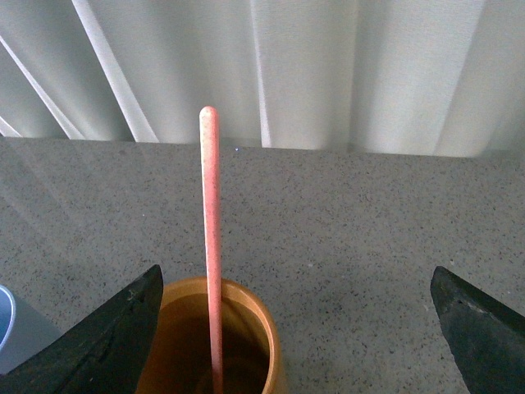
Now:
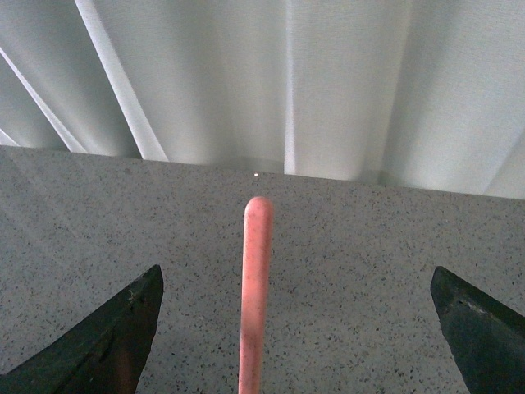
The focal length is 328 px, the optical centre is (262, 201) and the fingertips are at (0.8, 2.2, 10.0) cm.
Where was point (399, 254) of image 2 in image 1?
[358, 205]
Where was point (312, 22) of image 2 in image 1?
[272, 9]
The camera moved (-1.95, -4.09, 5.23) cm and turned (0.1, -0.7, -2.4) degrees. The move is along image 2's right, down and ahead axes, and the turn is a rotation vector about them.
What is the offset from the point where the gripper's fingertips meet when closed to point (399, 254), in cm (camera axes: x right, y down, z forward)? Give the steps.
Match in image 1: (358, 205)
Lens distortion: small
With the camera's turn undone = (358, 205) rotated by (-0.1, 0.7, 2.4) degrees = (362, 210)
Parallax in y = 210 - 254 = -44 px
Pixels from centre = 210 - 201 = 9 px
Depth = (focal length · move down - pixels from centre · move ahead) / parallax = (328 · (-4.09) - 9 · 5.23) / (-44) = (-1341.52 - 47.07) / (-44) = -1388.59 / (-44) = 31.6 cm
Right of the camera = (x - centre x) · depth / focal length = (399 - 262) · 31.6 / 328 = 13.2 cm
Down from the camera = (y - centre y) · depth / focal length = (254 - 201) · 31.6 / 328 = 5.1 cm
From the fingertips = (right, down, depth) - fingertips = (13.2, 5.1, 31.6) - (0.8, 2.2, 10.0) = (12.4, 2.9, 21.6) cm
Between the fingers? no
